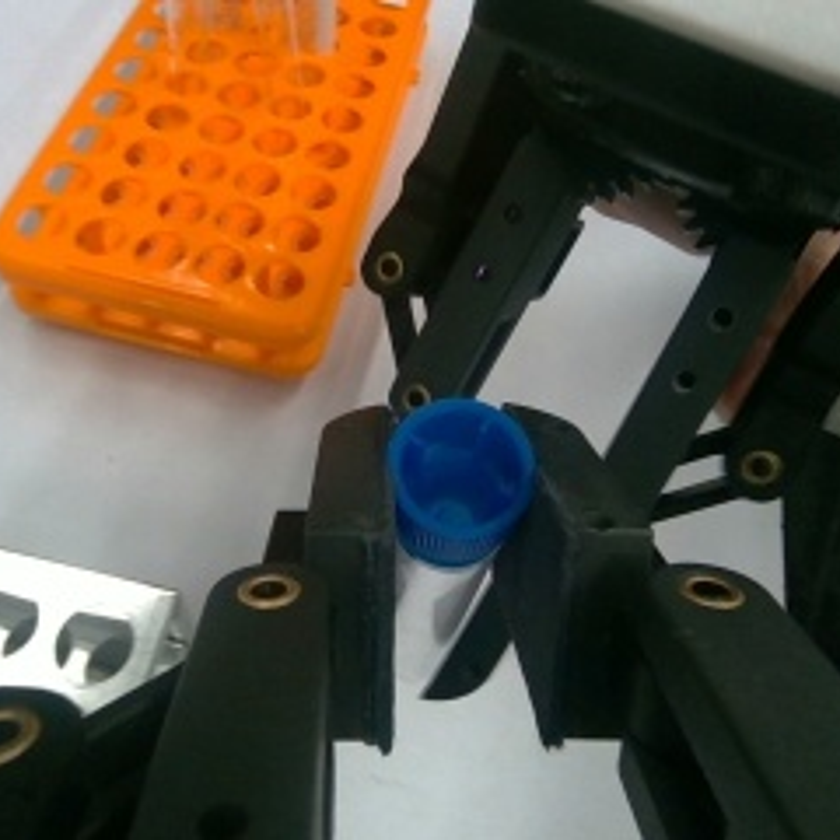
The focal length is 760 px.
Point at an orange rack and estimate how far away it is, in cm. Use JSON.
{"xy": [169, 243], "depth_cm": 27.7}
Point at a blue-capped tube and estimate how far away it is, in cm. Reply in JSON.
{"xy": [460, 460], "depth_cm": 9.5}
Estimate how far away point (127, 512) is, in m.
0.27
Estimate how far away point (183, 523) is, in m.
0.27
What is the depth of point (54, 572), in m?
0.19
